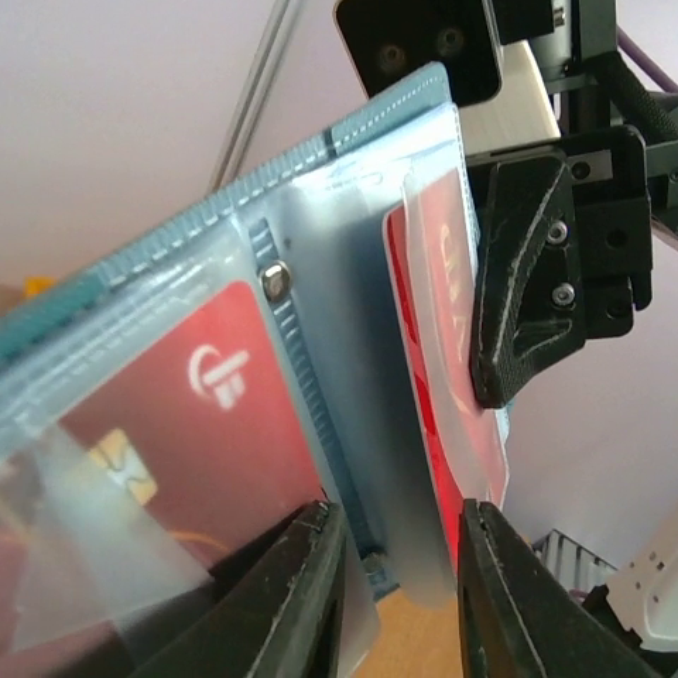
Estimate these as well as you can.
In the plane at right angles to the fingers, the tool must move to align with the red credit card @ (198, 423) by 1.0in left and 1.2in up.
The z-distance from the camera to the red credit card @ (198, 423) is 2.7in.
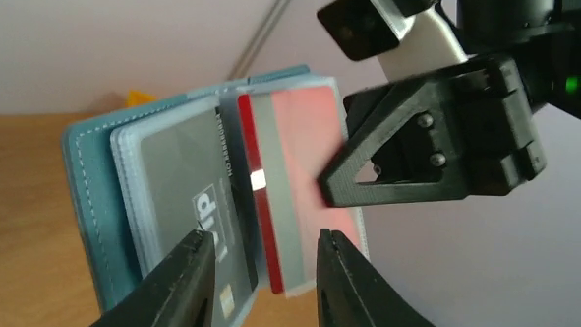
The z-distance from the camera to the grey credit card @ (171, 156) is 5.3in.
